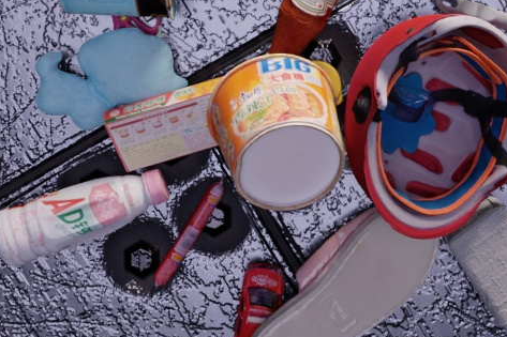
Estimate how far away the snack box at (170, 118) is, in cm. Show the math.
Edge pixels: (105, 115), (222, 79)
Real size ≈ 14.0 cm
Apparent size = √((222 - 105)² + (115 - 79)²) = 122 px
Focal length ≈ 980 px
Distance = focal length × real size / apparent size = 980 × 14.0 / 122 = 112.5 cm
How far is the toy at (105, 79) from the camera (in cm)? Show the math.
Edge pixels: (37, 107), (170, 45)
Real size ≈ 16.6 cm
Apparent size = √((170 - 37)² + (107 - 45)²) = 147 px
Distance = focal length × real size / apparent size = 980 × 16.6 / 147 = 110.7 cm
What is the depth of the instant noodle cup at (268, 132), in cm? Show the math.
Edge pixels: (276, 54), (276, 210)
Real size ≈ 17.1 cm
Apparent size = 210 - 54 = 156 px
Distance = focal length × real size / apparent size = 980 × 17.1 / 156 = 107.4 cm
